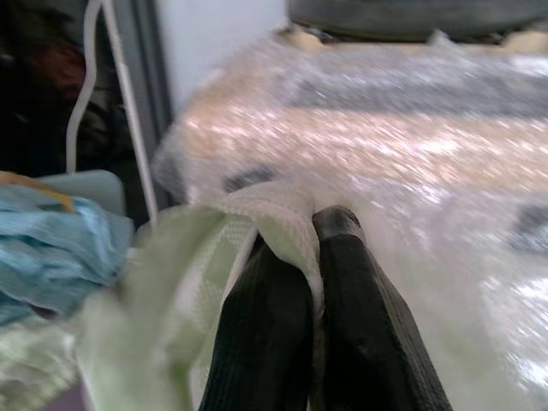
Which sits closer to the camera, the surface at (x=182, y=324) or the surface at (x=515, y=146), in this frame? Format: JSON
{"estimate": "surface at (x=182, y=324)"}
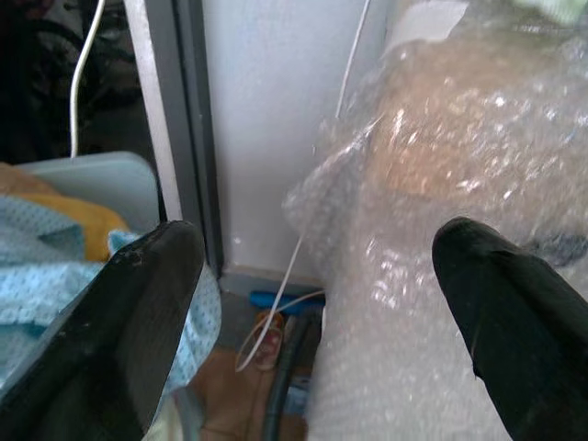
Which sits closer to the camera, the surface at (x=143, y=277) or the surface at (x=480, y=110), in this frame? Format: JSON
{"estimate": "surface at (x=143, y=277)"}
